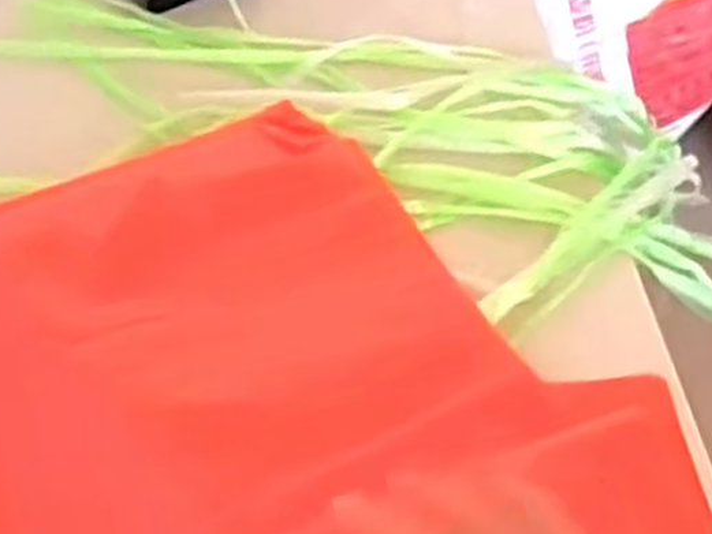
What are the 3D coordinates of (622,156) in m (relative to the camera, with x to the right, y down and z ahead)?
(0.171, -0.072, 0.717)

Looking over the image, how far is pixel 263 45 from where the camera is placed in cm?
70.8

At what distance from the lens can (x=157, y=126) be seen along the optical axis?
662 mm

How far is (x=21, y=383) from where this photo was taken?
522 millimetres

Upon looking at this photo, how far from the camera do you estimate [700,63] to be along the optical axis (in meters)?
1.148

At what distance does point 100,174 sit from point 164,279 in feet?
0.274

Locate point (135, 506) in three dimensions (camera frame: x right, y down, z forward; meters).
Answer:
(-0.103, 0.111, 0.493)

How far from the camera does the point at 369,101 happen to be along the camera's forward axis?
68.1 centimetres

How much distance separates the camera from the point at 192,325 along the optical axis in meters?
0.546

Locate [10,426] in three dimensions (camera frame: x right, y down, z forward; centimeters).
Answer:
(-16.7, 7.7, 51.0)

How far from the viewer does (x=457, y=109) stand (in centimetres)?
67.5

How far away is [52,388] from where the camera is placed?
521 millimetres

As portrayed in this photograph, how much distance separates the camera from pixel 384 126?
2.181 feet
